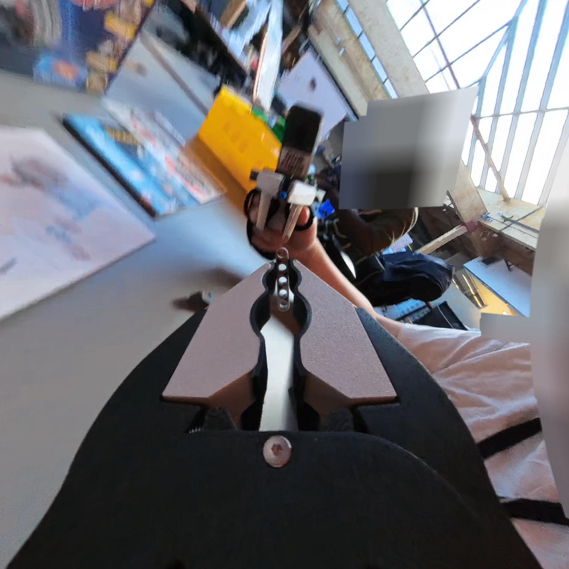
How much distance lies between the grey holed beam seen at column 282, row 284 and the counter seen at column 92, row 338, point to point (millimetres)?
130 mm
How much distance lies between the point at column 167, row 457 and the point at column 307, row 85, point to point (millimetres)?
4198 mm
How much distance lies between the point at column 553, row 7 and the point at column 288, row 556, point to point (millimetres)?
7043 mm
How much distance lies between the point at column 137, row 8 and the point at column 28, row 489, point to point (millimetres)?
416 mm
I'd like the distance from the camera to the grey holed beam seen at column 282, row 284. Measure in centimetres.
13.8 cm
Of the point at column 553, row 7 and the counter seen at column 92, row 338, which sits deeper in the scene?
The point at column 553, row 7
